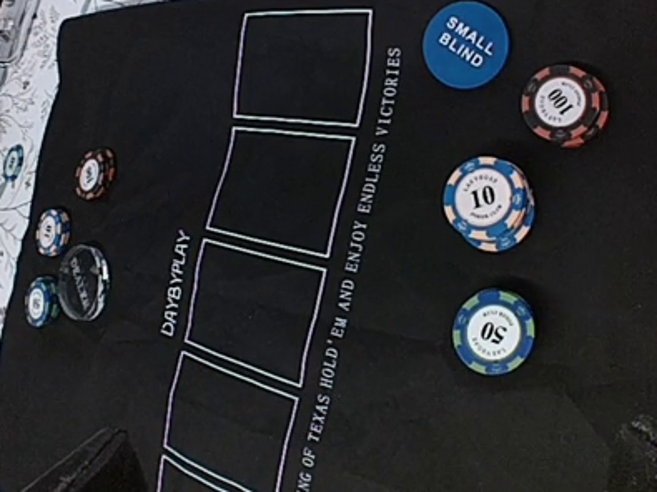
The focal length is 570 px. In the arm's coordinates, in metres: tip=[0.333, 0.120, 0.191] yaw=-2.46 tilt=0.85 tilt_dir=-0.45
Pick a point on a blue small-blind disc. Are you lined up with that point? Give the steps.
Blue small-blind disc: at (464, 45)
Where the gripper would land if lowered vertically: (542, 383)
Error right in the image: about -0.023 m
Error up in the image: about 0.177 m
Image right, in the arm's axes = (cos(yaw), sin(yaw)) = (cos(-2.46), sin(-2.46)) = (-0.777, -0.630)
Image up, in the arm's axes = (-sin(yaw), cos(yaw)) = (0.630, -0.777)
Move = error right * image right + error up * image up = -0.023 * (-0.777, -0.630) + 0.177 * (0.630, -0.777) = (0.129, -0.123) m
Goal = tip + move = (0.333, 0.120) + (0.129, -0.123) = (0.462, -0.003) m
Distance to move = sqrt(0.129^2 + (-0.123)^2) = 0.178 m
Lined up (within 0.02 m)? 0.178 >= 0.02, so no
